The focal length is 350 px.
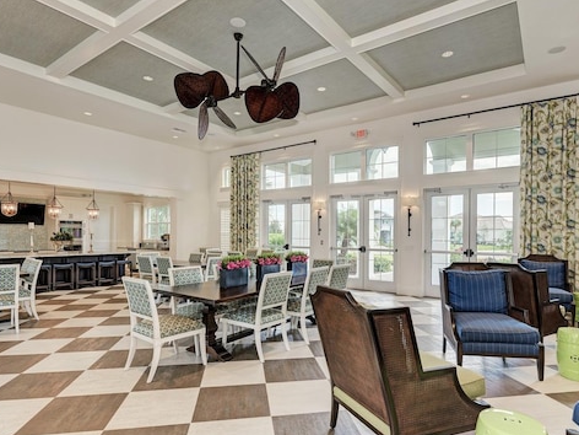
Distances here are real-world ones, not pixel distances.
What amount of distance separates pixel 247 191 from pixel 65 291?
4.79 metres

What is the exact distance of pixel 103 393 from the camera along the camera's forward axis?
9.40 ft

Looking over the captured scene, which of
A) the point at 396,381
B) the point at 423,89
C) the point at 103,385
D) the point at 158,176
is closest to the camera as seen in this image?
the point at 396,381

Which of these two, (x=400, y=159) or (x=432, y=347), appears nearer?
(x=432, y=347)

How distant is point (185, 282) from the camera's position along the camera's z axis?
4.40 metres

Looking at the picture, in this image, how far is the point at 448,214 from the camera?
22.4 ft

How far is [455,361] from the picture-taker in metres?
3.55

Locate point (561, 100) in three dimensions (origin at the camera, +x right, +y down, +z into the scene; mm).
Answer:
(4333, -1857, 5610)

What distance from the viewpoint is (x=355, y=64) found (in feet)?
17.6

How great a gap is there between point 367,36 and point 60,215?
10.6 metres

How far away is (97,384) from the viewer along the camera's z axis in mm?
3051

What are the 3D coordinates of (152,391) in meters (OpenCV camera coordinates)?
(-1.14, 1.45, 2.92)

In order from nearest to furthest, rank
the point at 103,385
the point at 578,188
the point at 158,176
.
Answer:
the point at 103,385 < the point at 578,188 < the point at 158,176

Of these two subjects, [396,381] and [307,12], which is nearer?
[396,381]

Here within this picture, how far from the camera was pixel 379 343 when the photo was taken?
1.73 metres

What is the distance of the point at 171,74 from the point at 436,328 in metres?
5.67

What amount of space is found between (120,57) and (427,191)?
229 inches

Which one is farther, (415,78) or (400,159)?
(400,159)

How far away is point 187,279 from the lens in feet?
14.5

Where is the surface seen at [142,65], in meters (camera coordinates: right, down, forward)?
(-2.28, -2.35, 5.63)

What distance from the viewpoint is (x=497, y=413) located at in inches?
64.5

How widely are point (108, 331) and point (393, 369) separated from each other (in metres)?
4.21

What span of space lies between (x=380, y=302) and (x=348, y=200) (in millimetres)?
2696
